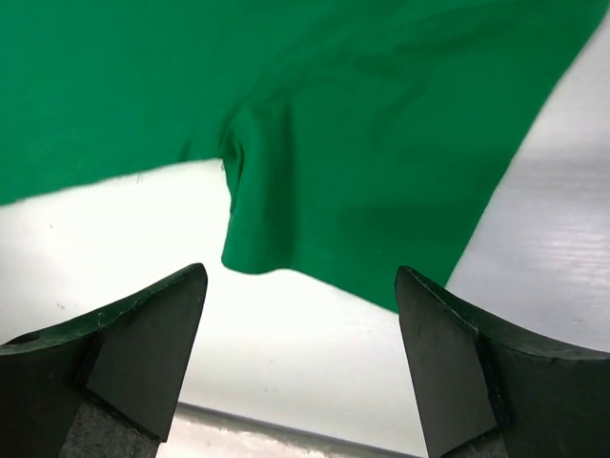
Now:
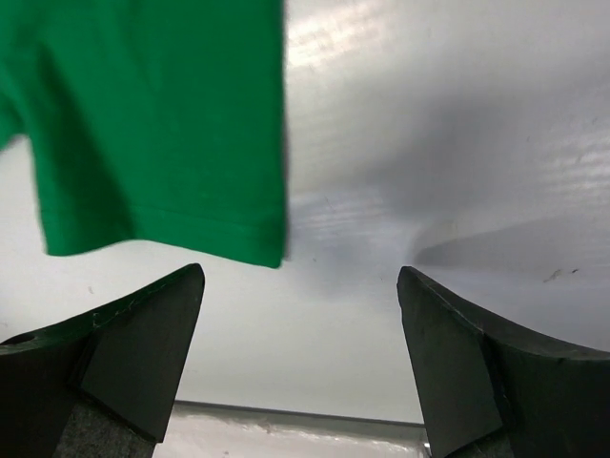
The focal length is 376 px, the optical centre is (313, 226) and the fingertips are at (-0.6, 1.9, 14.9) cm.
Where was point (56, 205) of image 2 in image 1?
[255, 230]
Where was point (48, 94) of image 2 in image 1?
[278, 141]
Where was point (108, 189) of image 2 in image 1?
[288, 223]
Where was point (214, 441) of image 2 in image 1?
out of view
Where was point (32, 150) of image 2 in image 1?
[237, 181]
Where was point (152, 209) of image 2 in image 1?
[316, 248]
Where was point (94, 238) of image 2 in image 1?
[269, 262]
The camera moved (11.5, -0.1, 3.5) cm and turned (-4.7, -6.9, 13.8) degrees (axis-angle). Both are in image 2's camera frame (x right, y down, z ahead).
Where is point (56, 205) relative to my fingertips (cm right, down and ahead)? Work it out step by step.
Same point in image 1: (255, 230)
Lens distortion: small
With the camera's turn undone = (255, 230) rotated by (4.7, 6.9, -13.8) degrees = (299, 208)
Parallax in x = 299 - 56 = 243 px
Pixels from centre = 299 - 313 = -14 px
Depth = (focal length × move right - pixels from centre × move ahead) / parallax = (376 × 11.5 - (-14) × 3.5) / 243 = (4324 - (-49)) / 243 = 4373 / 243 = 18.0 cm
Right of the camera ≈ -12.5 cm
Down from the camera ≈ -1.0 cm
From the fingertips = (right, down, depth) - fingertips = (-12.5, -1.0, 18.0) - (-0.6, 1.9, 14.9) = (-11.9, -2.9, 3.1) cm
Between the fingers? no
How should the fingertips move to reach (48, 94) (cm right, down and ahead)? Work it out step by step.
Same point in image 1: (278, 141)
Lens distortion: small
With the camera's turn undone = (278, 141) rotated by (4.7, 6.9, -13.8) degrees = (299, 115)
Parallax in x = 299 - 48 = 251 px
Pixels from centre = 299 - 313 = -14 px
Depth = (focal length × move right - pixels from centre × move ahead) / parallax = (376 × 11.5 - (-14) × 3.5) / 251 = (4324 - (-49)) / 251 = 4373 / 251 = 17.4 cm
Right of the camera ≈ -12.5 cm
Down from the camera ≈ -6.2 cm
From the fingertips = (right, down, depth) - fingertips = (-12.5, -6.2, 17.4) - (-0.6, 1.9, 14.9) = (-11.9, -8.1, 2.5) cm
Between the fingers? no
